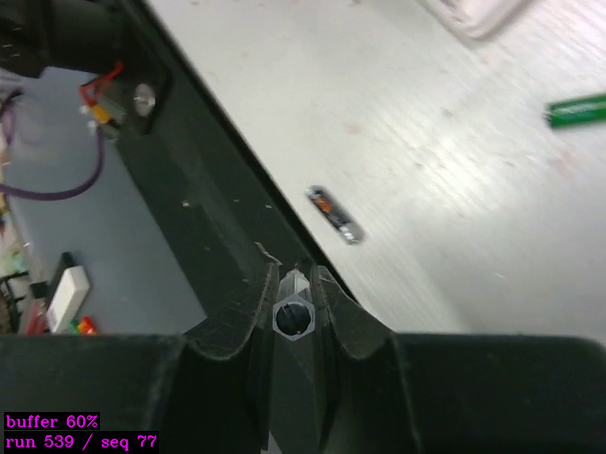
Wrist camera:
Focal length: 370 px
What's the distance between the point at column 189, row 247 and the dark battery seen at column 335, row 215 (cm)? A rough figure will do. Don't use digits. Sixteen centimetres.
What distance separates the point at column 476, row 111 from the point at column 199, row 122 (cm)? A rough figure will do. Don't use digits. Twenty-one centimetres.
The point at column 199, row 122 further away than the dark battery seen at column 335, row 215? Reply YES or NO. YES.
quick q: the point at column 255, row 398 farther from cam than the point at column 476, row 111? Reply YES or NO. NO.
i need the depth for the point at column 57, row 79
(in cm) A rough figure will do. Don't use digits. Fifty centimetres.
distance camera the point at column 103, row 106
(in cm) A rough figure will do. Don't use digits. Thirty-eight centimetres.
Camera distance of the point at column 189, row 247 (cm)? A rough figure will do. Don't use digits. Thirty-three centimetres.
